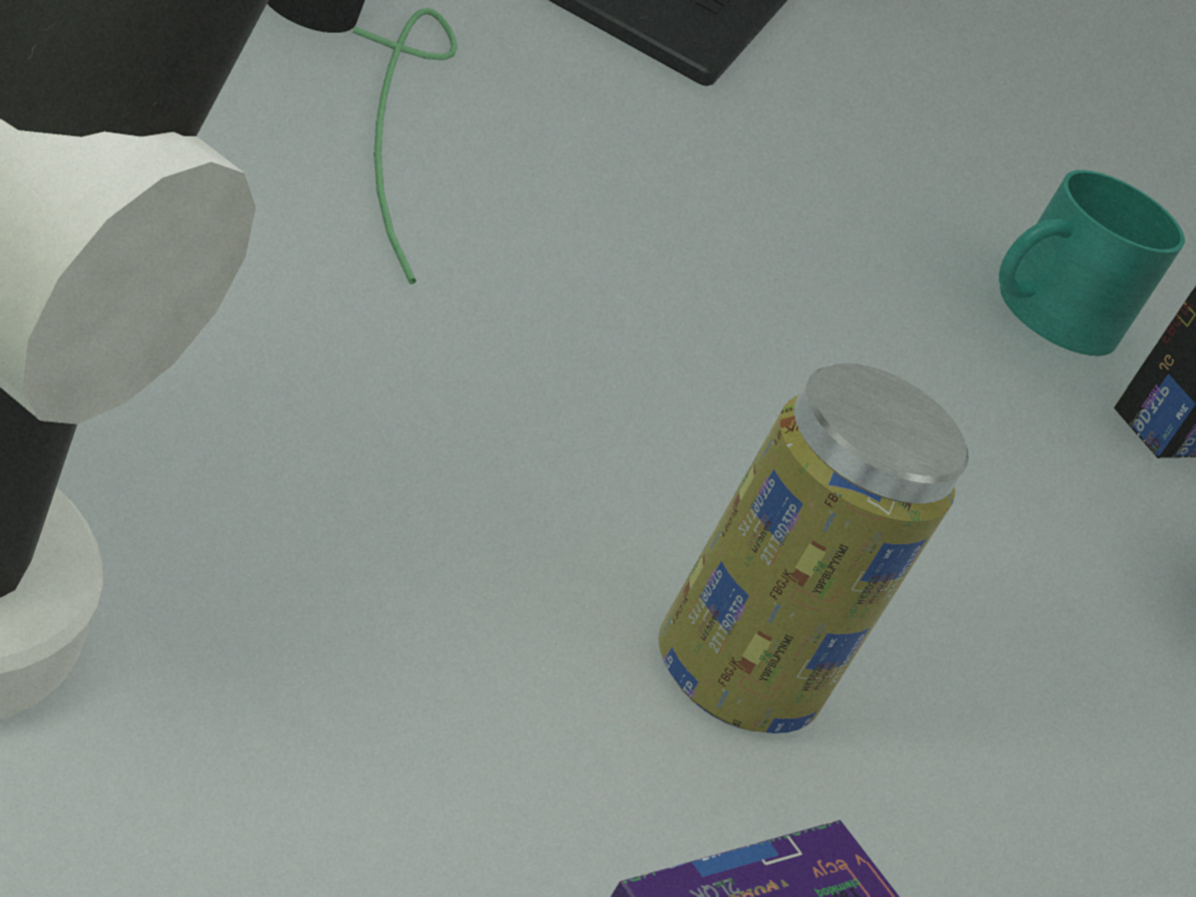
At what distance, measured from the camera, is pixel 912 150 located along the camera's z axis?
1.52 m

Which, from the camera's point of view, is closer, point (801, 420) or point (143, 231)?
point (143, 231)

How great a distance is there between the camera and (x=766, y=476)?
3.042 feet

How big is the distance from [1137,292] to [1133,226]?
0.07 metres

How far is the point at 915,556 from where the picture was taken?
36.77 inches

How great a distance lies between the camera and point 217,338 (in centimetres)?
105.0

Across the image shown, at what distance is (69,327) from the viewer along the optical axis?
0.70 meters

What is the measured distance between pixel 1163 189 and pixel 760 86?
336 millimetres

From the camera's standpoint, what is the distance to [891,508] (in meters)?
0.91

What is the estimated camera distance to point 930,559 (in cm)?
114.3

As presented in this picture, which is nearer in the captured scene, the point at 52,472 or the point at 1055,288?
the point at 52,472

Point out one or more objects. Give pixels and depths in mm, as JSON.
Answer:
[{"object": "jar", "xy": [812, 547], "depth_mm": 917}]

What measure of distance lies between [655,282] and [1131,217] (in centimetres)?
34.7

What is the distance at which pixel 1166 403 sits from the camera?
131.2 cm

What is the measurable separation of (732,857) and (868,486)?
10.83 inches

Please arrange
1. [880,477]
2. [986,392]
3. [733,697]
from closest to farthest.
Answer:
1. [880,477]
2. [733,697]
3. [986,392]

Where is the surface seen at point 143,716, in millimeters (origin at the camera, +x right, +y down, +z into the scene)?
(-172, 101, 850)

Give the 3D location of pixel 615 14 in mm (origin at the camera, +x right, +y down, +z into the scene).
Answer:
(11, -284, 1469)
